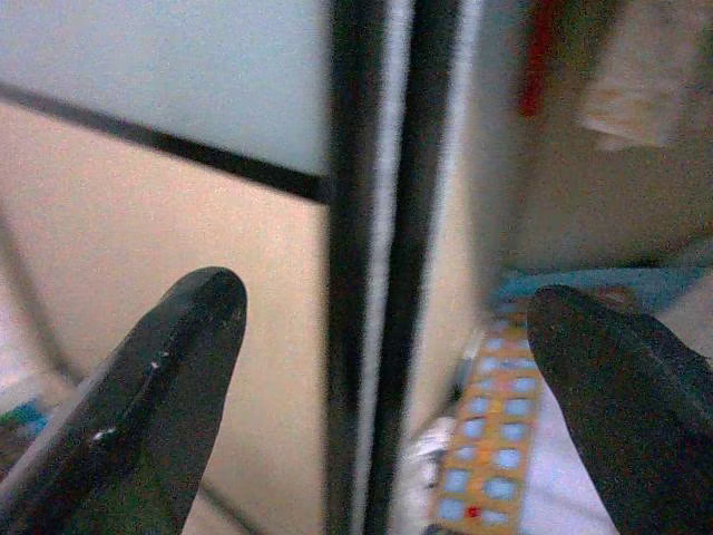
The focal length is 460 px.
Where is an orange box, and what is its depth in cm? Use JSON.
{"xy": [490, 446], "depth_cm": 57.5}
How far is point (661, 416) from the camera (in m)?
0.062
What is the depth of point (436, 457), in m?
0.594
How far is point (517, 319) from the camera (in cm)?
71.7
